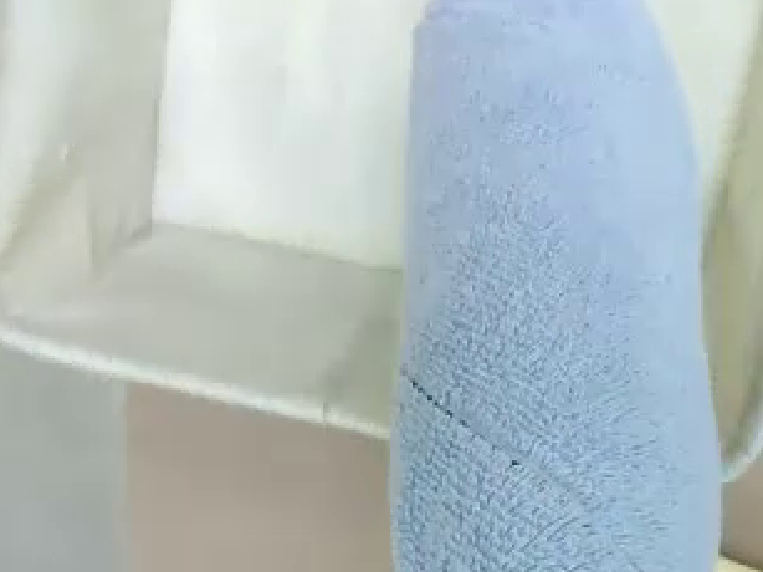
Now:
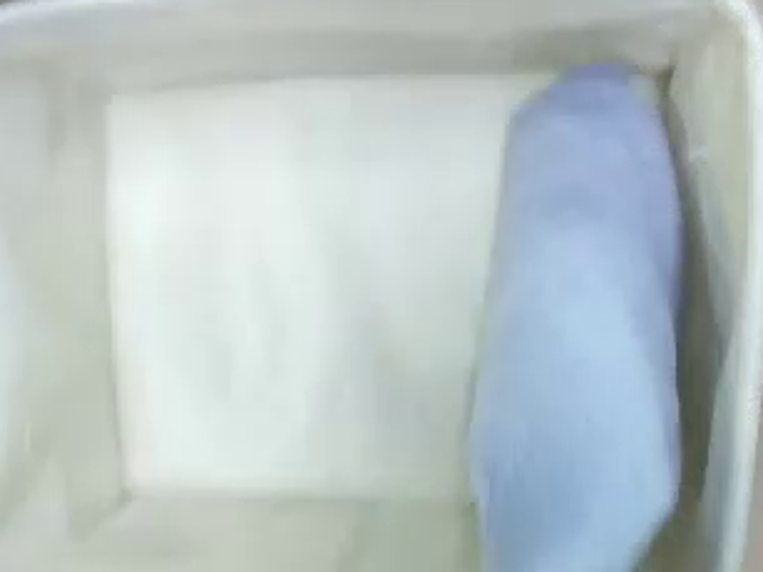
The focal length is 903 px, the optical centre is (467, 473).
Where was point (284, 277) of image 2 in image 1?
[356, 41]
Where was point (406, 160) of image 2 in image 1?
out of view
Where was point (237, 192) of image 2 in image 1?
out of view
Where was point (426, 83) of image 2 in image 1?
out of view
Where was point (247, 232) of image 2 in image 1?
out of view
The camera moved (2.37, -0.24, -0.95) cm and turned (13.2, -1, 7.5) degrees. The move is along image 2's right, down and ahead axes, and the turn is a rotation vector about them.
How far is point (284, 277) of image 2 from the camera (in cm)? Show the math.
Same point in image 1: (356, 41)
Lens distortion: too large to triangulate
Depth ≈ 39.8 cm
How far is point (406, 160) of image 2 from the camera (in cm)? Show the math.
Same point in image 1: out of view, so can't triangulate
Depth ≈ 37.9 cm
